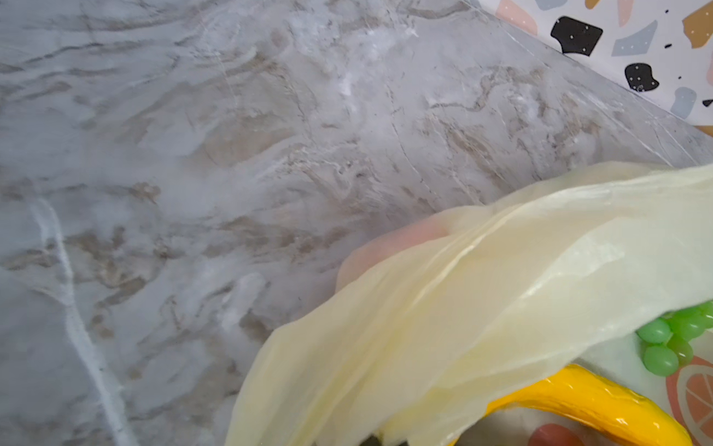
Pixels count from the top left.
- I want to know how far point column 145, row 82 is from the camera. (Unit: mm) Answer in JSON.
- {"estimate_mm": 221}
- I want to know how far point column 709, row 25 is from the camera. (Unit: mm) Answer in JSON.
- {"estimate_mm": 369}
- I want to know how far point column 512, row 416 is from the camera. (Unit: mm) Answer in JSON.
- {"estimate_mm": 175}
- I want to know how far point column 179, row 232 is from the camera. (Unit: mm) Answer in JSON.
- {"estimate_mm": 187}
- I want to know how far point column 290, row 216 is from the camera. (Unit: mm) Answer in JSON.
- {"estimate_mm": 205}
- I want to know how far point column 203, row 264 is from the camera. (Unit: mm) Answer in JSON.
- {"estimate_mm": 182}
